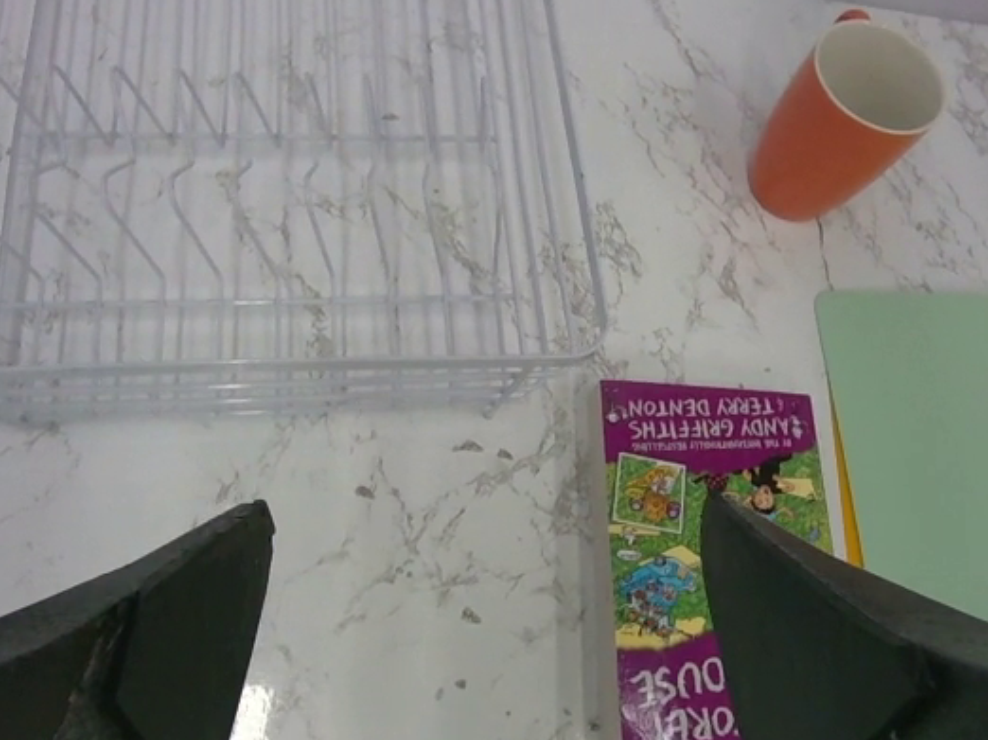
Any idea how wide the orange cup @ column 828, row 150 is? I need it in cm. 7.5 cm
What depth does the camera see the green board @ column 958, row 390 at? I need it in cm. 46.7 cm
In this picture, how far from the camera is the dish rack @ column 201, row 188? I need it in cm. 43.9 cm
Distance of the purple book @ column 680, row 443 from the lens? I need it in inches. 15.9 in
